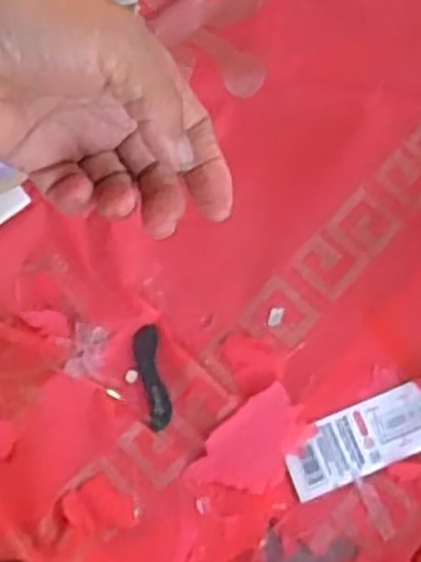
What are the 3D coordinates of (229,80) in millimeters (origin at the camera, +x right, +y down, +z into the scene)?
(18, -194, 748)

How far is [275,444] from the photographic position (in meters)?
0.665

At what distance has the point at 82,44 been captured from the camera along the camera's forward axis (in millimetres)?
239

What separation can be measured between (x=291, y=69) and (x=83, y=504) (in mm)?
424

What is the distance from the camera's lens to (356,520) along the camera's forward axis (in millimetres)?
662

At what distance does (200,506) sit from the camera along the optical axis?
25.72 inches

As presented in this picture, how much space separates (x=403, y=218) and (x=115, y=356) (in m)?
0.284

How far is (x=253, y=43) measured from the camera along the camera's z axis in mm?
752

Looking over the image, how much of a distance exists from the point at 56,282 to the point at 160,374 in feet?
0.387

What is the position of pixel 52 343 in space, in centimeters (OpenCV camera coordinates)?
(-13.0, 4.9, 66.1)

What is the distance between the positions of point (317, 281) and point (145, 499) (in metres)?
0.229

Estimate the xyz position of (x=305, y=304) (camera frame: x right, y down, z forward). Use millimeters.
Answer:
(81, 18, 697)

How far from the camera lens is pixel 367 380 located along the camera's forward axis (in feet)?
2.245

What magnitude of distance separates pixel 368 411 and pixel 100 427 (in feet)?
0.722

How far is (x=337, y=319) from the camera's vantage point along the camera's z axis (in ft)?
2.277

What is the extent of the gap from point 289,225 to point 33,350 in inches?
9.68

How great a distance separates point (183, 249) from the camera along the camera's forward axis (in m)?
0.704

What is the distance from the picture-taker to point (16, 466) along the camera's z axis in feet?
2.121
